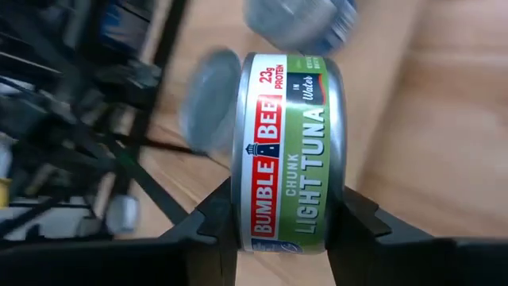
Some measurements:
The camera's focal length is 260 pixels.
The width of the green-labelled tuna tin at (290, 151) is 1.3 in.
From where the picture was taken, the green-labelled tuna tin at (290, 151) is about 3.0 in away.
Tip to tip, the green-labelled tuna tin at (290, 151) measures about 2.7 in.
